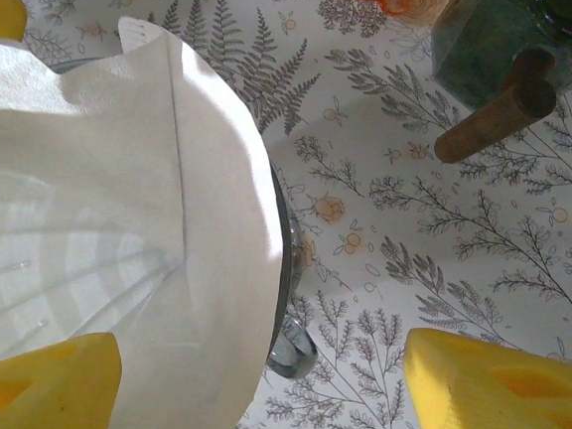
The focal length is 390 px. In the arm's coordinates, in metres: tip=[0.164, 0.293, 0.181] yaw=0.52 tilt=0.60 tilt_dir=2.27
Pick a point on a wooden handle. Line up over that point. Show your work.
Wooden handle: pixel (528, 101)
Going straight down, the gripper lands at: (262, 349)
Error right in the picture ≈ 0.109 m
Error up in the picture ≈ 0.086 m
Picture right, in the arm's axes = (cos(yaw), sin(yaw)) = (cos(0.52), sin(0.52)) = (0.868, 0.497)
Picture up, in the arm's axes = (-sin(yaw), cos(yaw)) = (-0.497, 0.868)
Move = error right * picture right + error up * picture up = 0.109 * (0.868, 0.497) + 0.086 * (-0.497, 0.868) = (0.052, 0.129) m
Target = tip + move = (0.164, 0.293) + (0.052, 0.129) = (0.216, 0.422) m
Distance to move = sqrt(0.052^2 + 0.129^2) = 0.139 m
Lined up already (within 0.02 m)? 0.139 >= 0.02, so no
